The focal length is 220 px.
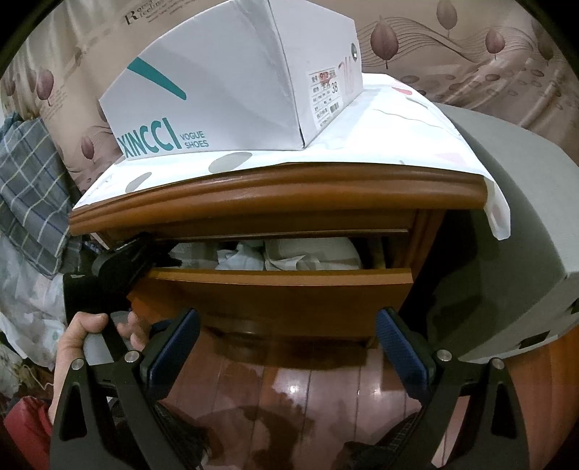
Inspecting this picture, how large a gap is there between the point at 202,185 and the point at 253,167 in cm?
4.1

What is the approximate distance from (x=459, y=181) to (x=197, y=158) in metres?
0.197

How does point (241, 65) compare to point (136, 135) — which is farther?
point (136, 135)

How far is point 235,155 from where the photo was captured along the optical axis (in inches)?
5.88

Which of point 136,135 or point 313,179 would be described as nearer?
point 313,179

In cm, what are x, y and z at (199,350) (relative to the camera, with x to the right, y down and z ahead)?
(-26.1, 30.2, 56.4)

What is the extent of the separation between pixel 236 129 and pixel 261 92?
0.039 metres

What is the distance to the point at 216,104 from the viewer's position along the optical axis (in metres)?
0.126

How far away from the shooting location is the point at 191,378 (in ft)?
1.660

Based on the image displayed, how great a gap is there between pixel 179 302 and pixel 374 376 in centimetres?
45.8

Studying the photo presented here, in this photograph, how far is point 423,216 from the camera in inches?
6.37

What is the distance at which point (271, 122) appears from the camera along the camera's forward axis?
0.125 m

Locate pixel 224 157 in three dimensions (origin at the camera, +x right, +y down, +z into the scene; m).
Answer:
(-0.047, -0.066, 0.151)

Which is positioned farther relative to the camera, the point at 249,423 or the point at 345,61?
the point at 249,423

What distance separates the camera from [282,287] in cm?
19.3

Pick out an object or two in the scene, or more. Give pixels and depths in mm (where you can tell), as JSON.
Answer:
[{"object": "white shoe box", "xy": [224, 94], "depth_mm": 117}, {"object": "wooden nightstand", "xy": [275, 195], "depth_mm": 136}, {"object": "dotted cloth", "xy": [397, 127], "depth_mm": 143}, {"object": "glossy wooden floor", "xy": [307, 390], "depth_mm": 451}, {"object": "grey mattress", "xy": [533, 235]}]

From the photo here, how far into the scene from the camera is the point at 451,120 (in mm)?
240

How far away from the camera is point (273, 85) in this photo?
0.103 metres
